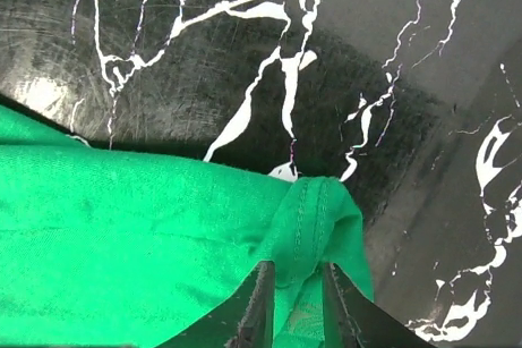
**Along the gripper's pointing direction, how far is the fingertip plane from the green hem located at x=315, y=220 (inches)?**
0.9

